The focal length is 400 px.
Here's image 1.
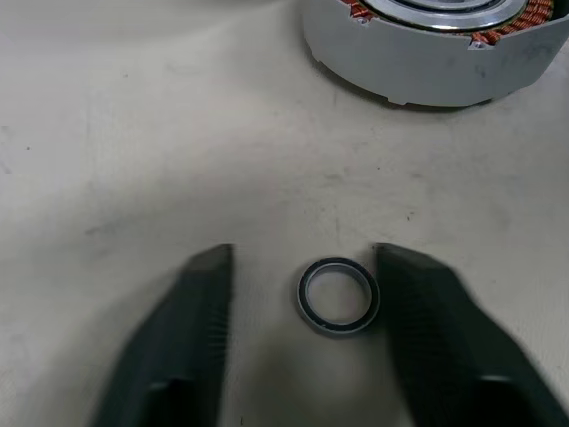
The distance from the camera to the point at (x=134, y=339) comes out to 7.4 cm.
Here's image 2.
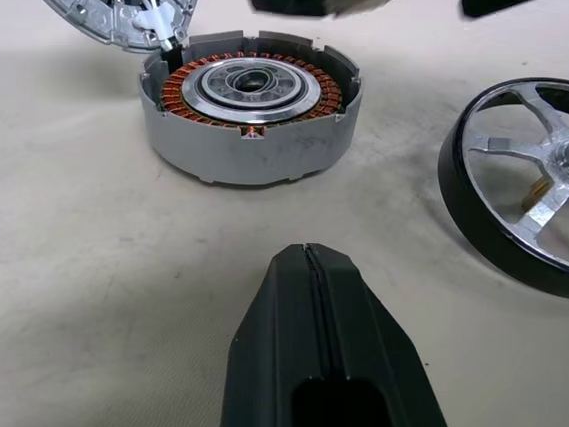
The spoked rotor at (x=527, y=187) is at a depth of 16.7 cm.
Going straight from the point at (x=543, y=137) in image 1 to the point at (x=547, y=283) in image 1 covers 5.7 cm.
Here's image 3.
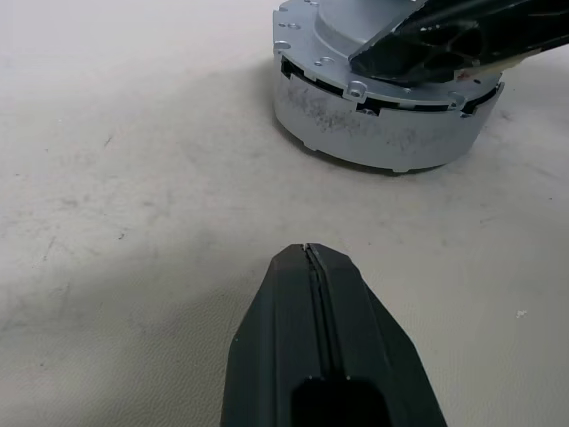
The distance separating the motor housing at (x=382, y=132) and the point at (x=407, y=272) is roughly 5.2 cm.
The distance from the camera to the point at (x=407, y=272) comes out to 12.6 cm.
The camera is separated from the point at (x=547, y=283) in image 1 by 10.6 cm.
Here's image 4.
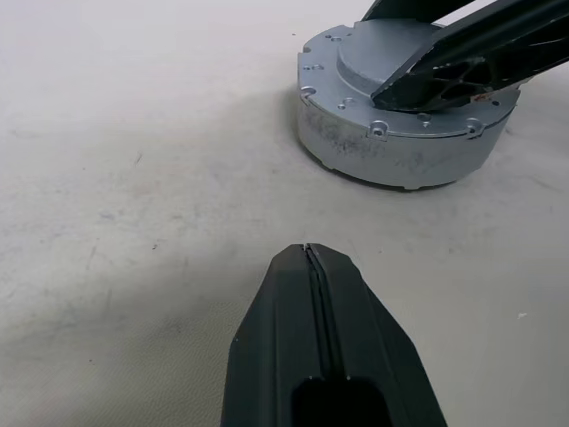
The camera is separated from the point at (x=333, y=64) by 18.1 cm.
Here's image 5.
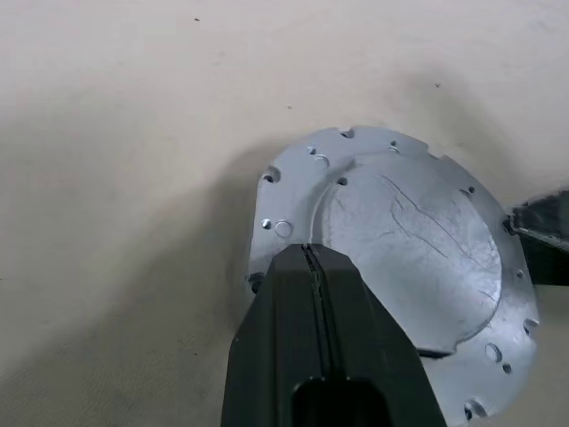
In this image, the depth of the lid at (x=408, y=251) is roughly 11.5 cm.
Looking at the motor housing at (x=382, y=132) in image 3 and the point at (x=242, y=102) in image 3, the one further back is the point at (x=242, y=102) in image 3.
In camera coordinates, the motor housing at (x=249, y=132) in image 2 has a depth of 14.5 cm.
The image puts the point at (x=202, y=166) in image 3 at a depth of 15.3 cm.
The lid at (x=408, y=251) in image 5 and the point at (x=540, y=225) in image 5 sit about 4.6 cm from each other.
